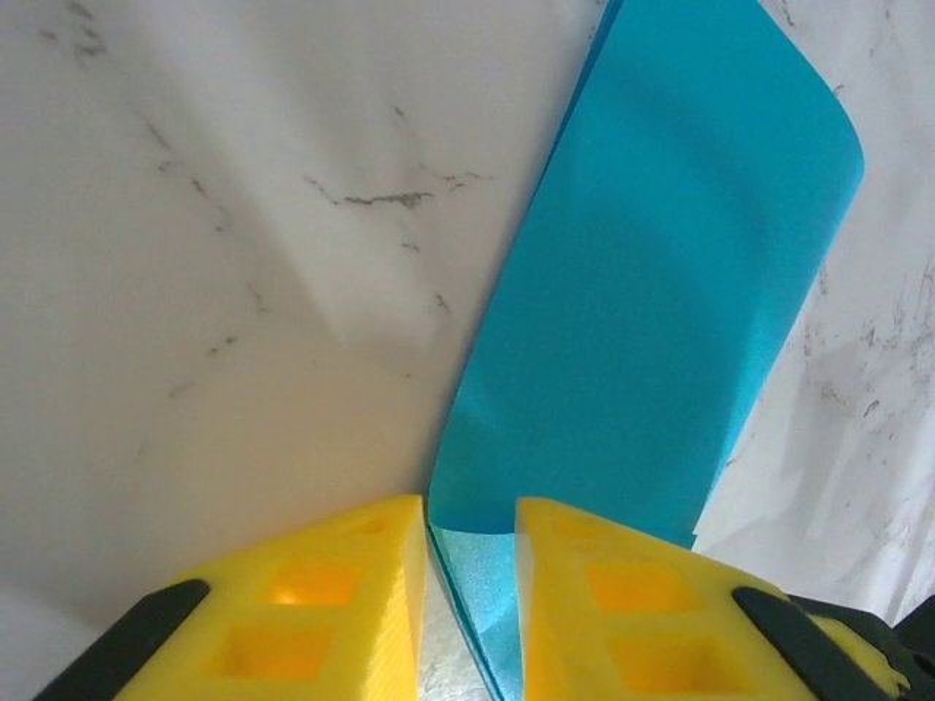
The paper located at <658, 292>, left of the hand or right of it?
Right.

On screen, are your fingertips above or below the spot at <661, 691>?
Above.

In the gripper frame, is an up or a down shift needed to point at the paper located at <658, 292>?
Up.

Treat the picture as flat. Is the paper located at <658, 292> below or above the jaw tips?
Above.

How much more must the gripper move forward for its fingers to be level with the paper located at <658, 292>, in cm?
3.9 cm.

